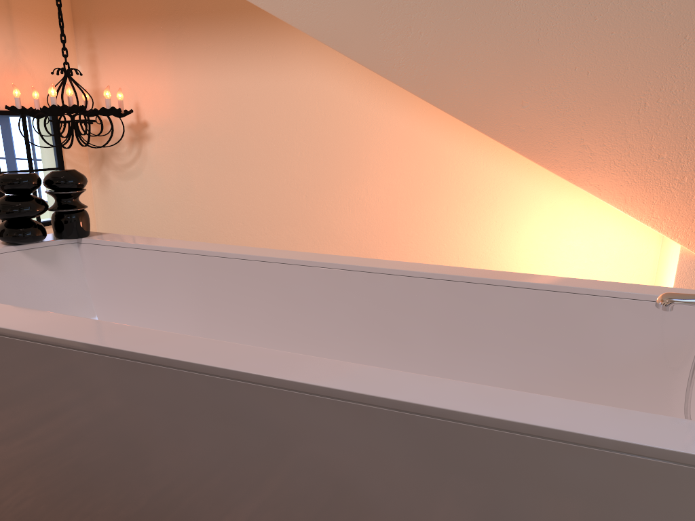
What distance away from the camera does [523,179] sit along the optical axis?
278 centimetres

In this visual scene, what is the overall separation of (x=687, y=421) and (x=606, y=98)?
125cm

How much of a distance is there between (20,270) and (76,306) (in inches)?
7.7

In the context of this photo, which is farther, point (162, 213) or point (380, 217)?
point (162, 213)

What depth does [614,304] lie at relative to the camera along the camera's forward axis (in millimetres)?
1324

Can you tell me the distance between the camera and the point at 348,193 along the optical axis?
3128 mm

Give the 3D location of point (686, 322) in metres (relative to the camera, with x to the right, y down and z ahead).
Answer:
(0.72, 0.08, 1.28)

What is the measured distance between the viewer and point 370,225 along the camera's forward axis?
313cm

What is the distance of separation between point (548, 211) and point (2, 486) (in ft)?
7.80

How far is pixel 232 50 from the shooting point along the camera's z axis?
3.18 m

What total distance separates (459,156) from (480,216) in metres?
0.30

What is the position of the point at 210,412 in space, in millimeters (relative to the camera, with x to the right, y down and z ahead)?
(-209, 196, 919)

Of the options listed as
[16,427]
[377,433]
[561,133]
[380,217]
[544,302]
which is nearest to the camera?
[377,433]

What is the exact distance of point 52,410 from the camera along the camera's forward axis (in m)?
1.06

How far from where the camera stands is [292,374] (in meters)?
0.86

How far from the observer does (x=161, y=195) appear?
3.58 m

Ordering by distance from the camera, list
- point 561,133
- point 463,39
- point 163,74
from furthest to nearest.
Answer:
point 163,74
point 561,133
point 463,39

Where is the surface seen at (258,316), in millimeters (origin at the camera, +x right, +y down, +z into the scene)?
(-247, 89, 1675)

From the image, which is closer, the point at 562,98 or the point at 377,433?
the point at 377,433

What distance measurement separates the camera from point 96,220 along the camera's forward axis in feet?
12.5

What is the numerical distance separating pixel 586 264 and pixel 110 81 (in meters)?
2.81

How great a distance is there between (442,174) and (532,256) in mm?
584
